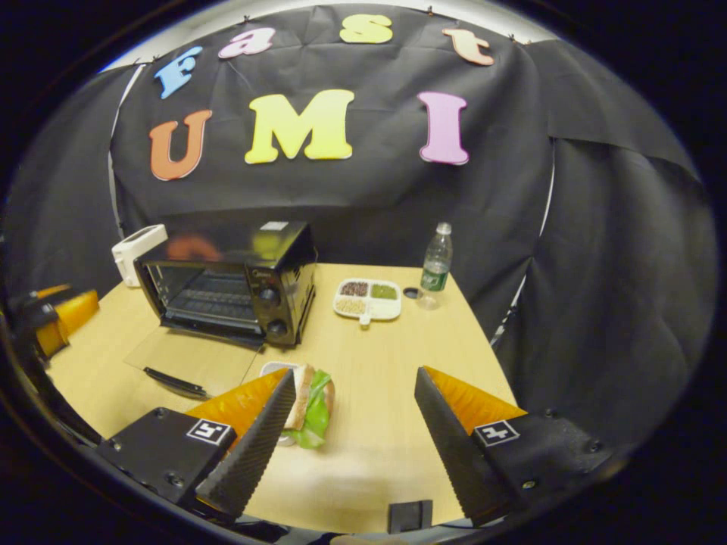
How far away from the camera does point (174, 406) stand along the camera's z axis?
0.803ft

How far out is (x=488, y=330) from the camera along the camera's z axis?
911 millimetres

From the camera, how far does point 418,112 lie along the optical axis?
55.5cm

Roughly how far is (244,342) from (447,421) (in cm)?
40.8

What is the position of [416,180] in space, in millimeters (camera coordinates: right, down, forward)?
(156, -305, 656)

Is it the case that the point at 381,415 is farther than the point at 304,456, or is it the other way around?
the point at 381,415

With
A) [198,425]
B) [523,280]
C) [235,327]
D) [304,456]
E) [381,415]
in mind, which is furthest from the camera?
[523,280]

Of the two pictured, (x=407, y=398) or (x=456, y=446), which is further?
(x=407, y=398)

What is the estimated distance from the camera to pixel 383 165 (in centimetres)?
64.0

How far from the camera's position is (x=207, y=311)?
1.434 feet

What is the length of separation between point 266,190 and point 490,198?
70.4 centimetres

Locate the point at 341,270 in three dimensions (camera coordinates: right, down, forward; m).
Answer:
(-0.061, -0.006, 0.686)

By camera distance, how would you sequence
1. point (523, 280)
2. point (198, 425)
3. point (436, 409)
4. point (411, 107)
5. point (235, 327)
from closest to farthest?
point (198, 425), point (436, 409), point (235, 327), point (411, 107), point (523, 280)

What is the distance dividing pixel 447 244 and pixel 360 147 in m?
0.410

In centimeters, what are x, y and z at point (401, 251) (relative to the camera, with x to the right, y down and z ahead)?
(12.1, -7.5, 76.1)

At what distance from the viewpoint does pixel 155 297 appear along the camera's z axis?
1.170ft

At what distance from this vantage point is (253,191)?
26.73 inches

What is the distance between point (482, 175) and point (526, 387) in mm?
826

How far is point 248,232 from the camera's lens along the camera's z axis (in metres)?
0.446

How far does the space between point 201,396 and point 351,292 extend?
0.404 metres

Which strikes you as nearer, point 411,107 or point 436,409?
point 436,409

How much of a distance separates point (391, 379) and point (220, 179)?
0.800 m

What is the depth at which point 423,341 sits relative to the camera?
17.58 inches
